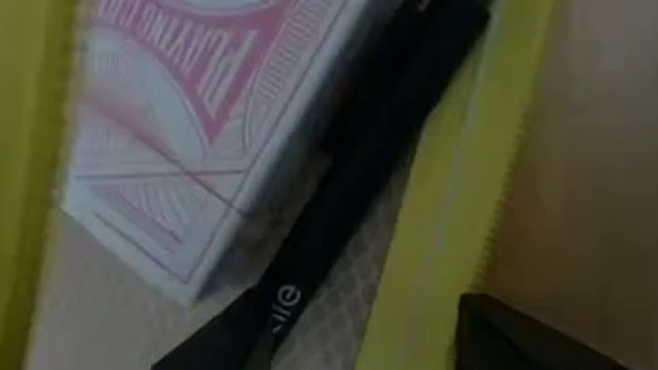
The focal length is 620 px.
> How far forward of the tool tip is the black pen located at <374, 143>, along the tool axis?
~0.010 metres
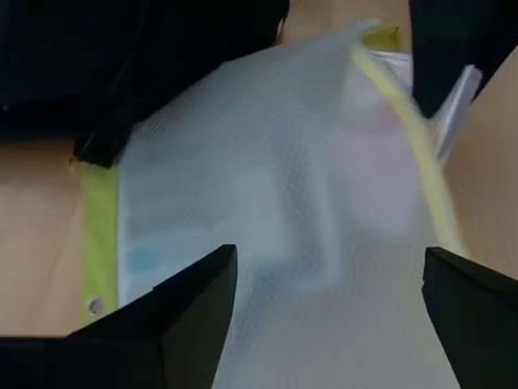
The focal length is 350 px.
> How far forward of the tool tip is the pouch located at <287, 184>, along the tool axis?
~0.140 metres
